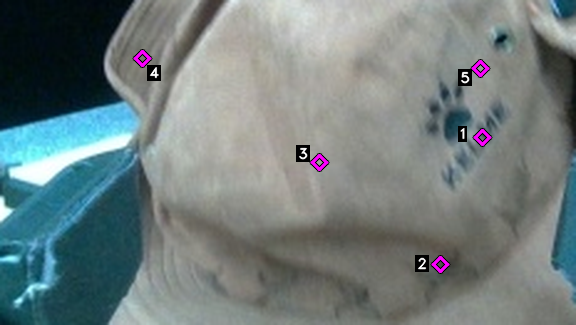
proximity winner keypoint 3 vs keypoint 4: keypoint 3
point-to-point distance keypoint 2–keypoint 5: 2.8 inches
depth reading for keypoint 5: 7.3 inches
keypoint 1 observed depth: 7.4 inches
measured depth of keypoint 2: 7.8 inches
